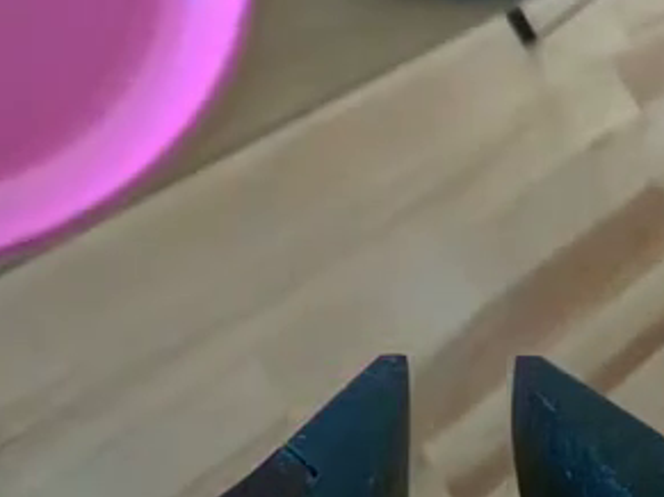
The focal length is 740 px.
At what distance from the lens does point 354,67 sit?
256mm

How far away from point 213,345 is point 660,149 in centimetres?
31.3

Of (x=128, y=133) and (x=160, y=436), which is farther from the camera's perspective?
(x=160, y=436)

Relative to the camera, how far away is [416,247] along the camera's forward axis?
0.41m

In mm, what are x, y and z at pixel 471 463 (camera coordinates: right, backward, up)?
(77, -398, -118)

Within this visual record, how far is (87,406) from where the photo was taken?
0.35 meters

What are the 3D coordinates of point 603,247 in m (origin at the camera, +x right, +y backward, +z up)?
(0.169, -0.444, 0.001)

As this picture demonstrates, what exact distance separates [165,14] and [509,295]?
26.7 centimetres

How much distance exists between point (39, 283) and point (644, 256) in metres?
0.35

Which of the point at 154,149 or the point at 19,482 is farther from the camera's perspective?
the point at 19,482

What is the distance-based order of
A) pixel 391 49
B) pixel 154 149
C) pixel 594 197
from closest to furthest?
pixel 154 149 < pixel 391 49 < pixel 594 197

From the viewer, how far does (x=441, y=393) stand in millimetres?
400

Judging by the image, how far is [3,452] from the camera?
0.34 m

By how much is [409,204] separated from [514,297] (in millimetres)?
82

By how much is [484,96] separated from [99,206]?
299mm

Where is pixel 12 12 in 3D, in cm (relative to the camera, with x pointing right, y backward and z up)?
(-8.9, -21.8, 6.7)

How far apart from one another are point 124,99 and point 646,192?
357 mm

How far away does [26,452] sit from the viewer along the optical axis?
34.3 centimetres

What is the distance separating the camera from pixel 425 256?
41.1cm

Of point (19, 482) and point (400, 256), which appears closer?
point (19, 482)

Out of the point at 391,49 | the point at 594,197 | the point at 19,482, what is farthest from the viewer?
the point at 594,197

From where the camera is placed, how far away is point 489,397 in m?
0.41

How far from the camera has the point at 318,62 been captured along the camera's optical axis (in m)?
0.25
